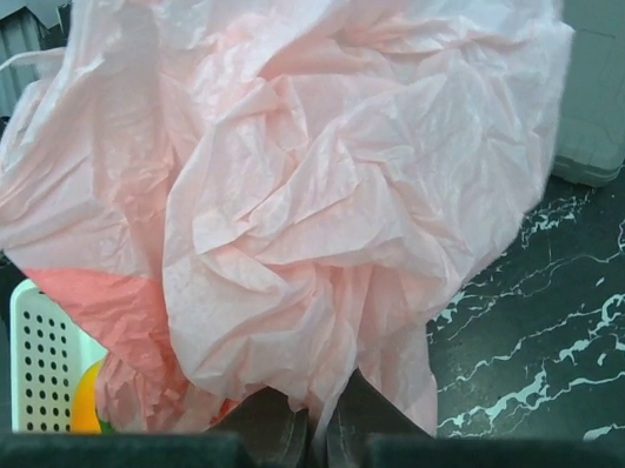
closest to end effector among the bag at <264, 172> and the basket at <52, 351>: the bag
